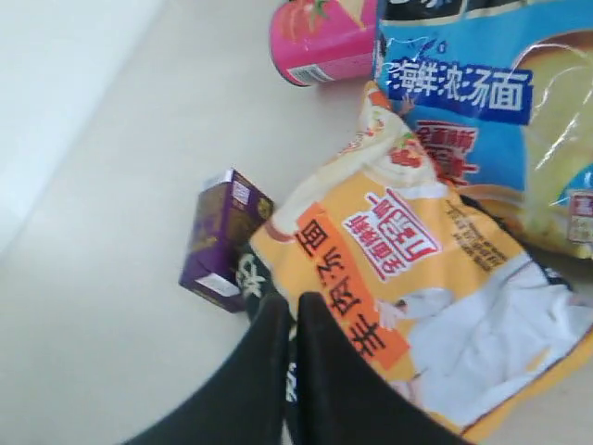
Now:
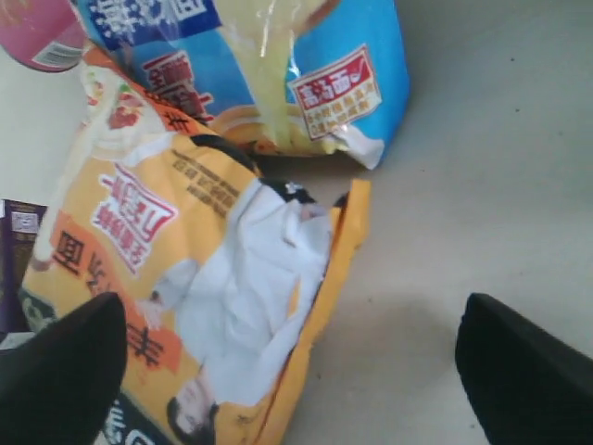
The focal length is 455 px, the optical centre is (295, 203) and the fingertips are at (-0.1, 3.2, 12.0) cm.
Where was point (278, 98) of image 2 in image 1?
[550, 196]
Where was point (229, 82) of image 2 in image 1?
[504, 166]
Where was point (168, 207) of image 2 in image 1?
[434, 242]
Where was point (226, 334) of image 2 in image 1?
[460, 360]
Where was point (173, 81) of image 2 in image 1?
[441, 143]
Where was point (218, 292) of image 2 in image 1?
[468, 325]
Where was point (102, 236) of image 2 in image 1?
[349, 238]
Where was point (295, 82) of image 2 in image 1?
[576, 191]
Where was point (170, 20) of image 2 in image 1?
[476, 103]
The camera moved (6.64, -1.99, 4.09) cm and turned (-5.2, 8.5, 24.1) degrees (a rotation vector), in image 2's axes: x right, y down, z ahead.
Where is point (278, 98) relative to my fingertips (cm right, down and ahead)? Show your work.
Match in image 1: (550, 196)
Lens distortion: small
Corrected for the turn = (550, 196) rotated by (5.2, -8.5, -24.1) degrees = (441, 72)
Shift in x = 441 - 278 = 163 px
Pixels from centre = 441 - 295 = 146 px
Depth = (focal length × move right - pixels from centre × move ahead) / shift = (455 × 6.64 - 146 × 4.09) / 163 = (3021.2 - 597.14) / 163 = 2424.06 / 163 = 14.9 cm
Right of the camera = (x - centre x) × depth / focal length = (278 - 295) × 14.9 / 455 = -0.6 cm
Down from the camera = (y - centre y) × depth / focal length = (98 - 203) × 14.9 / 455 = -3.4 cm
From the fingertips = (right, down, depth) - fingertips = (-0.6, -3.4, 14.9) - (-0.1, 3.2, 12.0) = (-0.5, -6.6, 2.9) cm
Between the fingers? no
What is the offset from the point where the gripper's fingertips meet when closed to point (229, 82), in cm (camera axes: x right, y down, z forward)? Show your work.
Match in image 1: (504, 166)
Lens distortion: small
Corrected for the turn = (504, 166) rotated by (5.2, -8.5, -24.1) degrees = (392, 62)
Shift in x = 392 - 229 = 163 px
Pixels from centre = 392 - 295 = 97 px
Depth = (focal length × move right - pixels from centre × move ahead) / shift = (455 × 6.64 - 97 × 4.09) / 163 = (3021.2 - 396.73) / 163 = 2624.47 / 163 = 16.1 cm
Right of the camera = (x - centre x) × depth / focal length = (229 - 295) × 16.1 / 455 = -2.3 cm
Down from the camera = (y - centre y) × depth / focal length = (82 - 203) × 16.1 / 455 = -4.3 cm
From the fingertips = (right, down, depth) - fingertips = (-2.3, -4.3, 16.1) - (-0.1, 3.2, 12.0) = (-2.2, -7.5, 4.1) cm
Between the fingers? no
